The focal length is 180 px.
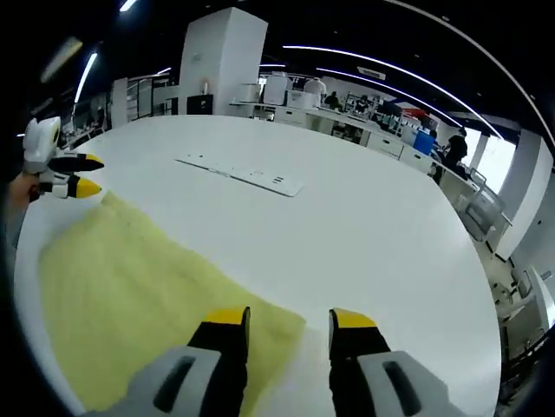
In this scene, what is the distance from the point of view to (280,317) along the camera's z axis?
134 mm

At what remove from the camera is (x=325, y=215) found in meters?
0.259

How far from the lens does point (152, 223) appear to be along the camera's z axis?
18.9cm

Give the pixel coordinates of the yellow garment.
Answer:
[130,278]

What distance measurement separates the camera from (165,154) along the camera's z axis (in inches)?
14.63

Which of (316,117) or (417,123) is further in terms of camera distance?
(417,123)

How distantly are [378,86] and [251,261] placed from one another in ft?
20.929

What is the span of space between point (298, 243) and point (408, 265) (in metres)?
0.153

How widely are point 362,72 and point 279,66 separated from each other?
2.615 meters

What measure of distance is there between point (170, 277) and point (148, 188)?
211mm

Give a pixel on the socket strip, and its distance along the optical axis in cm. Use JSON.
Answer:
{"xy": [247, 175], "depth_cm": 31.6}

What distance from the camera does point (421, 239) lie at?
0.248 meters

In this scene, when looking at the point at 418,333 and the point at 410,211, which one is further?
the point at 410,211

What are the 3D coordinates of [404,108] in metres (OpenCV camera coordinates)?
(3.492, -3.317, 3.756)

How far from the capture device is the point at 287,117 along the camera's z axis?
1.948 metres

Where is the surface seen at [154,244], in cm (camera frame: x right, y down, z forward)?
(-14.3, 2.5, 16.3)

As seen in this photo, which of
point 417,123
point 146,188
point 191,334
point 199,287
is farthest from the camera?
point 417,123

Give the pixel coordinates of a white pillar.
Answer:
[221,61]

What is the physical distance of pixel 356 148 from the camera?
604mm

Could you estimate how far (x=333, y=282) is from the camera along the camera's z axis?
0.173 meters
